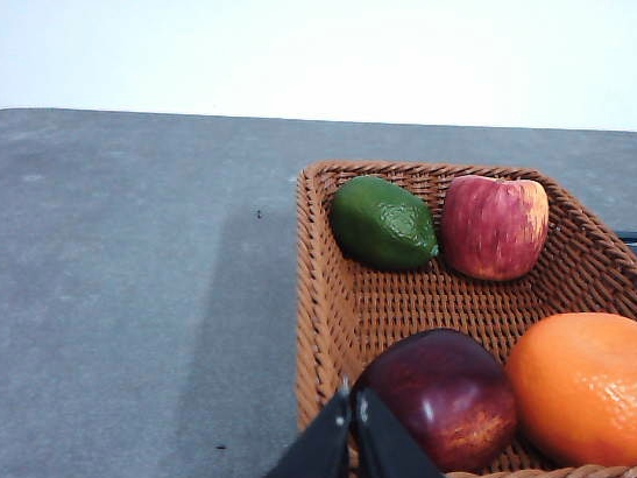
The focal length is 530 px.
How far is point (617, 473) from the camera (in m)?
0.178
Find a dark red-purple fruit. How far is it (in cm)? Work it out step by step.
Location: (443, 398)
Edge pixels: (397, 341), (502, 449)
Size in pixels = sqrt((502 - 397)^2 + (449 - 341)^2) = 151 px
Actual size: about 5.9 cm
Distance from the camera = focal length * actual size / size in pixels = 530 * 5.9 / 151 = 20.7 cm
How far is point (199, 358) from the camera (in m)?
0.306
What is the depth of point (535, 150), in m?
0.666
